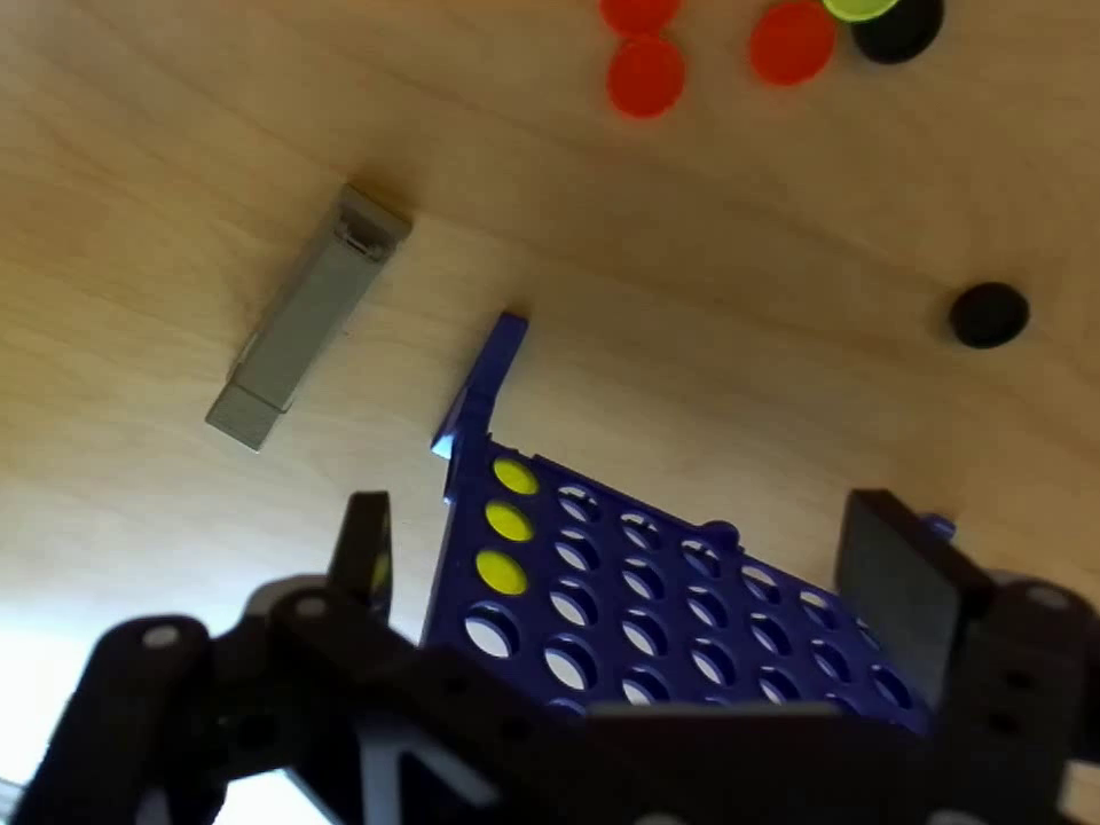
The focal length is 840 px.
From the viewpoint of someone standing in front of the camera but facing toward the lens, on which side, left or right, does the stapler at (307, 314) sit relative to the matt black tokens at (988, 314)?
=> right
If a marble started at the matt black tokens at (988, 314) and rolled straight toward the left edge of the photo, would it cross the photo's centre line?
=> yes
